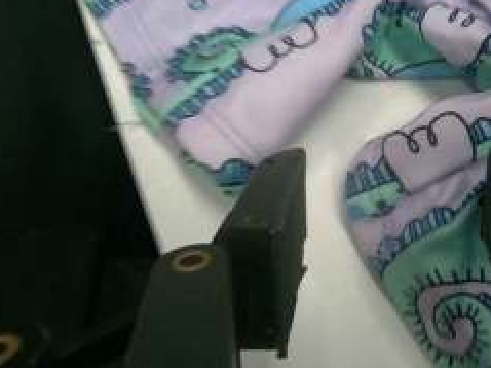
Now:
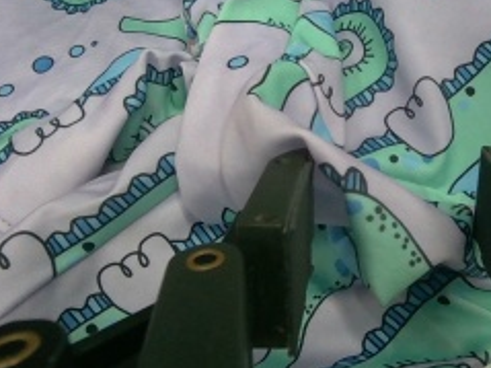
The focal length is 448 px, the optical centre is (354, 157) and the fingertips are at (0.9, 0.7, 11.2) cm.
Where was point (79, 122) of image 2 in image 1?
[313, 44]
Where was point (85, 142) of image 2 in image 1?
[322, 66]
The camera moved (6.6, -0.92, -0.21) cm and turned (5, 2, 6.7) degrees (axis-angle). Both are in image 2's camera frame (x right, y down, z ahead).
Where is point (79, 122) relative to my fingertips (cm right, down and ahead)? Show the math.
Match in image 1: (313, 44)
Lens distortion: small
Corrected for the turn = (313, 44) rotated by (-5, -2, -6.7) degrees = (288, 91)
Parallax in x = 288 - 79 = 209 px
Pixels from centre = 288 - 354 = -66 px
Depth = (focal length · move right - pixels from centre · move ahead) / parallax = (448 · 6.6 - (-66) · (-0.21)) / 209 = (2956.8 - 13.86) / 209 = 2942.94 / 209 = 14.1 cm
Right of the camera = (x - centre x) · depth / focal length = (79 - 354) · 14.1 / 448 = -8.7 cm
Down from the camera = (y - centre y) · depth / focal length = (122 - 157) · 14.1 / 448 = -1.1 cm
From the fingertips = (right, down, depth) - fingertips = (-8.7, -1.1, 14.1) - (0.9, 0.7, 11.2) = (-9.6, -1.8, 2.9) cm
Between the fingers? no
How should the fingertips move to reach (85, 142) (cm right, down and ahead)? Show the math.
Match in image 1: (322, 66)
Lens distortion: small
Corrected for the turn = (322, 66) rotated by (-5, -2, -6.7) degrees = (299, 111)
Parallax in x = 299 - 85 = 214 px
Pixels from centre = 299 - 354 = -55 px
Depth = (focal length · move right - pixels from centre · move ahead) / parallax = (448 · 6.6 - (-55) · (-0.21)) / 214 = (2956.8 - 11.55) / 214 = 2945.25 / 214 = 13.8 cm
Right of the camera = (x - centre x) · depth / focal length = (85 - 354) · 13.8 / 448 = -8.3 cm
Down from the camera = (y - centre y) · depth / focal length = (142 - 157) · 13.8 / 448 = -0.5 cm
From the fingertips = (right, down, depth) - fingertips = (-8.3, -0.5, 13.8) - (0.9, 0.7, 11.2) = (-9.2, -1.2, 2.6) cm
Between the fingers? no
